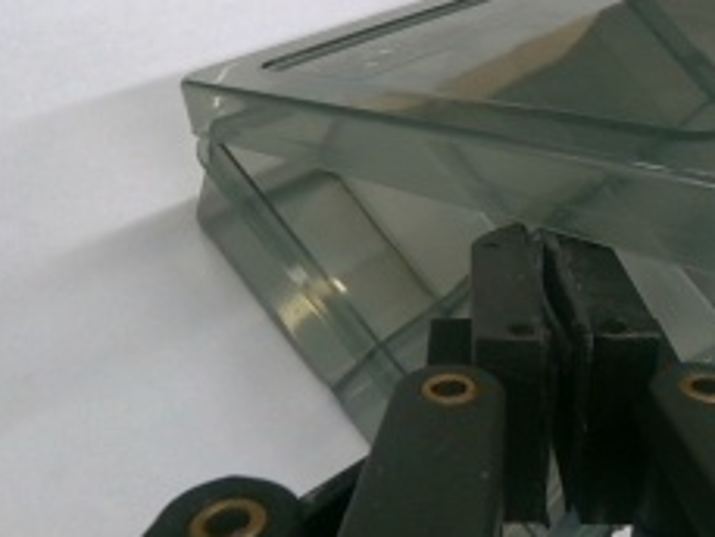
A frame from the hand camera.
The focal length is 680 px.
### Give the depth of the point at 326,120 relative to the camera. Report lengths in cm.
12.9

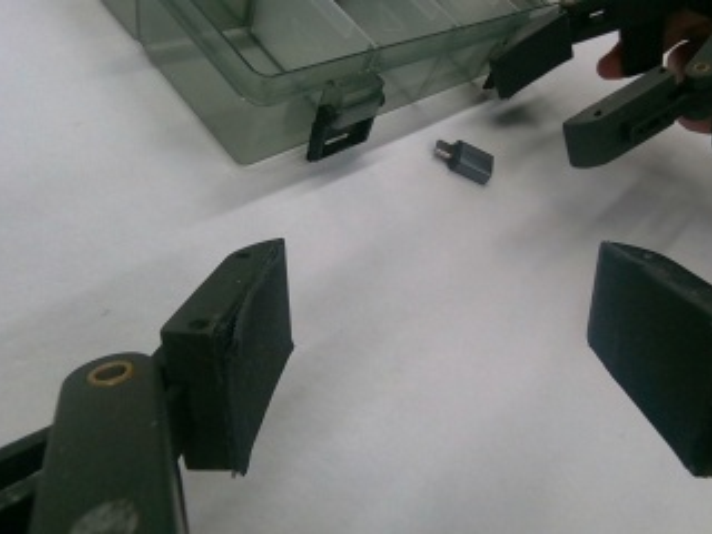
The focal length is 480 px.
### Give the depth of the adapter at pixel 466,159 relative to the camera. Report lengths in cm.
20.7

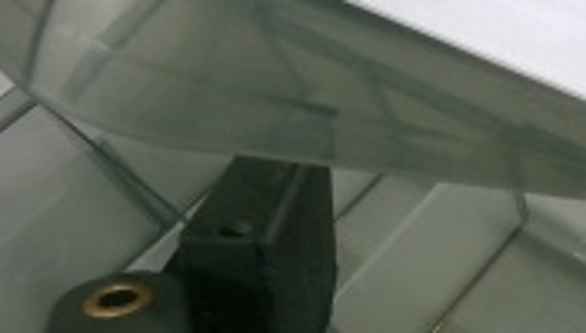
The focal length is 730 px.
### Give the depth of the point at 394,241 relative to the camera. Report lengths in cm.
15.7

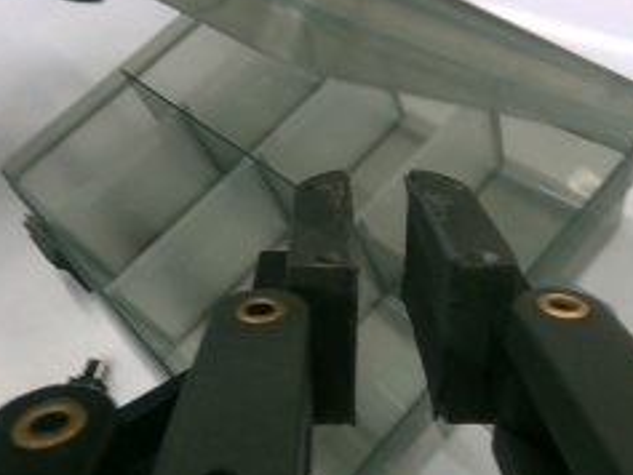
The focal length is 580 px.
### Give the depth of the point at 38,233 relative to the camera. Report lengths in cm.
21.5

